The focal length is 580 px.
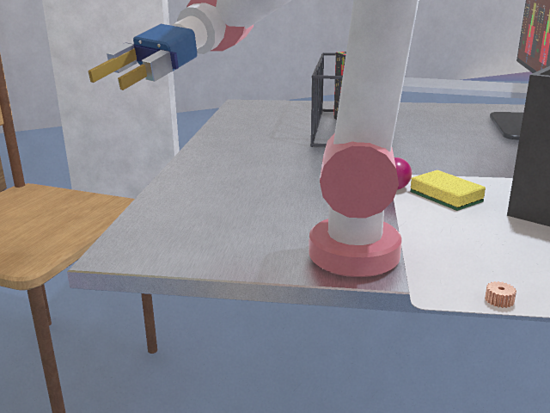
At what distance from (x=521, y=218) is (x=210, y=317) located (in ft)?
3.671

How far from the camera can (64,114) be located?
1958mm

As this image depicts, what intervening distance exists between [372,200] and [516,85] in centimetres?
147.7

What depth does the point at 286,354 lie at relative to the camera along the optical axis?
1.632 metres

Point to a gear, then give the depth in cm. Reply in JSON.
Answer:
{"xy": [500, 294], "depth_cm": 67.3}

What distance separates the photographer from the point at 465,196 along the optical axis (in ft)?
3.060

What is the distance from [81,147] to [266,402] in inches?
43.44

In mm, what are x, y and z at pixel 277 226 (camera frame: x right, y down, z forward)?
(3, 31, 888)

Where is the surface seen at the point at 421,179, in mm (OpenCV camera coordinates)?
(251, -46, 991)

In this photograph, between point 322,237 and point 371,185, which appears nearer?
point 371,185

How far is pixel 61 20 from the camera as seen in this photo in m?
1.831

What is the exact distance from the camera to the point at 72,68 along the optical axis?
6.197 feet

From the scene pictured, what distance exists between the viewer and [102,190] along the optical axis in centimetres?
205.3

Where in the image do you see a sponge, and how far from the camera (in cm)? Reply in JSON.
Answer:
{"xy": [448, 189], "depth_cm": 94.6}

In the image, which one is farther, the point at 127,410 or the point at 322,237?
the point at 127,410

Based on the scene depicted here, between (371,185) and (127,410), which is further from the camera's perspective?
(127,410)

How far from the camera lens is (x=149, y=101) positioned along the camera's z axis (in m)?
1.899

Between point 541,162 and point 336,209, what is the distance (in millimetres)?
351

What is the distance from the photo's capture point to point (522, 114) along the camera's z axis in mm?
1464
